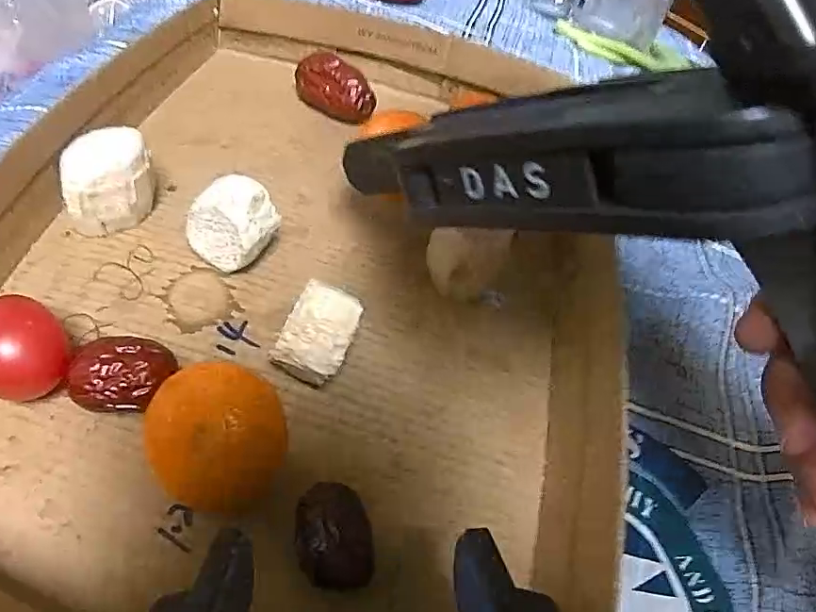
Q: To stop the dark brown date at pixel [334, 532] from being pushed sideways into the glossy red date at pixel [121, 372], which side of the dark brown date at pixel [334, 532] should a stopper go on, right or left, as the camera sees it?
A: left
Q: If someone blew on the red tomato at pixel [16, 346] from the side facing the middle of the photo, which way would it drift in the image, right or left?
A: left
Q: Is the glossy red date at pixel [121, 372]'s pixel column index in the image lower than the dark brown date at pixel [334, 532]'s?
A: yes
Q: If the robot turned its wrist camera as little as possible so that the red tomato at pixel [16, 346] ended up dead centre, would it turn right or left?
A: left
